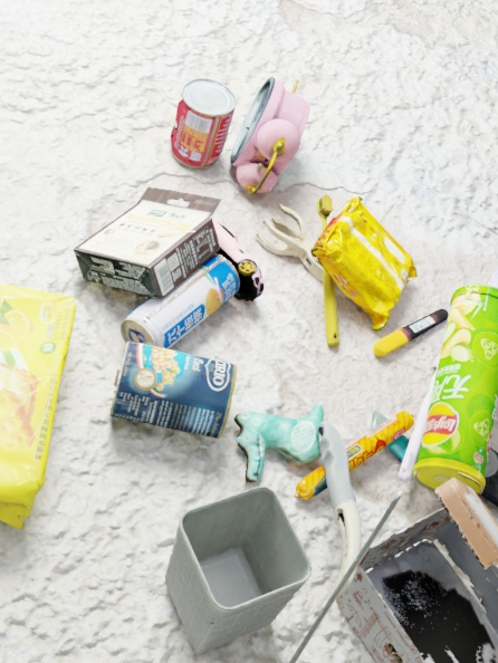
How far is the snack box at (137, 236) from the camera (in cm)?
109.0
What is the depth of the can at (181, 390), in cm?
99.1
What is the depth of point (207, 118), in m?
1.201
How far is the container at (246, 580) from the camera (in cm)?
86.5
